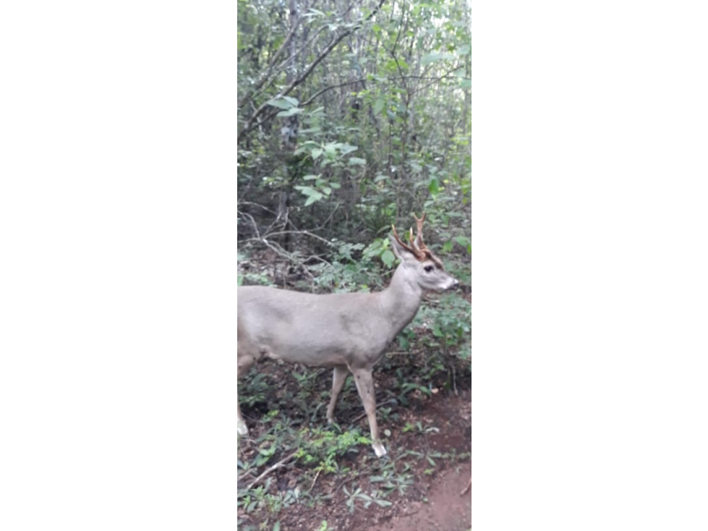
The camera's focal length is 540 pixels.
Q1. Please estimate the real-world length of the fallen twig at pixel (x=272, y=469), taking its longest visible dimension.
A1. 0.26 metres

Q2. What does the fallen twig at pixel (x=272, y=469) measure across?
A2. 0.02 metres

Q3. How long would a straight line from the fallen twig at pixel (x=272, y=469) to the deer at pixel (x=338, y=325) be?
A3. 0.89 metres

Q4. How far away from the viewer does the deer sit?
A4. 2.95 metres

